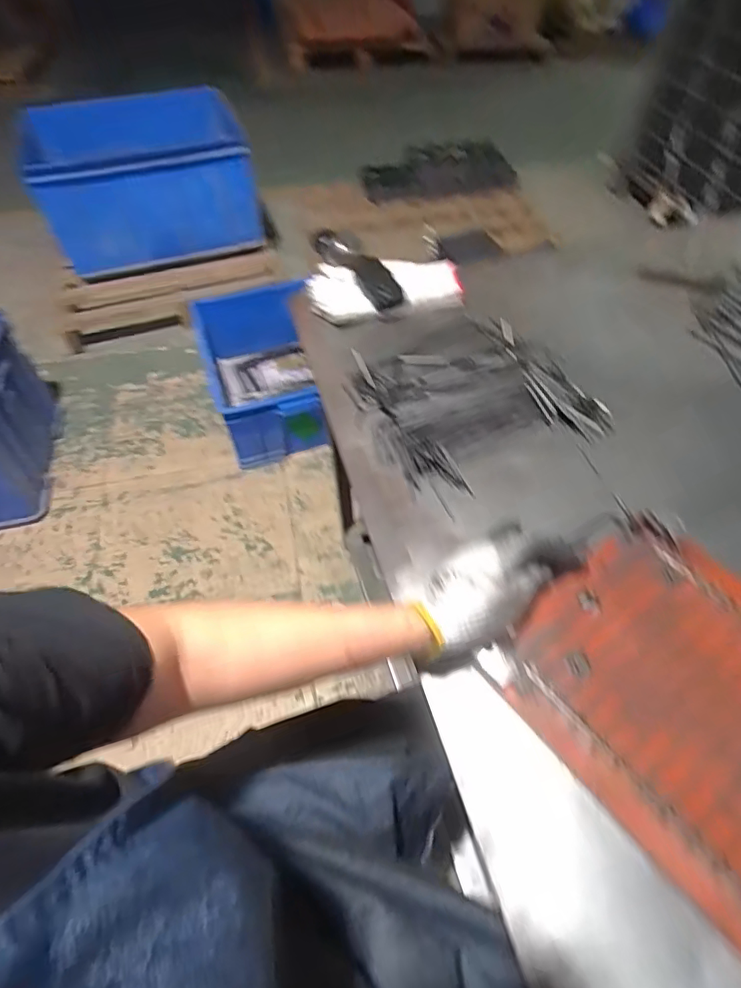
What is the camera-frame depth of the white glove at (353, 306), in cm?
76.8
